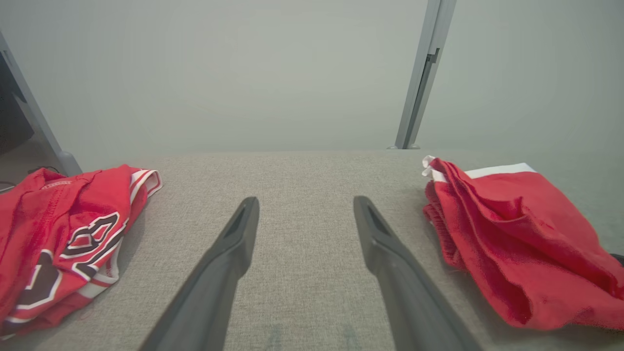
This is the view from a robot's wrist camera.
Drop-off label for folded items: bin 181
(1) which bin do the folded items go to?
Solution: They go to bin 181.
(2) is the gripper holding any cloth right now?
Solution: No, there's nothing between the fingers.
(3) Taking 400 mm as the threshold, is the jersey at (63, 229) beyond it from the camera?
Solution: No
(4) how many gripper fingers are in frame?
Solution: Two fingers.
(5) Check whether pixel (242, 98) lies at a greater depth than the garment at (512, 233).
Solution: Yes
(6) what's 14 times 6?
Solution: 14 times 6 is 84.
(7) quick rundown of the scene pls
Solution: Crumpled red fabric lies on a grey textured surface, toward the left and right sides of the view. The left piece has black and white lettering or numbers, and the right one has a white band along its top edge. Dark gripper fingers reach in from the bottom, with a pale wall or panel behind.
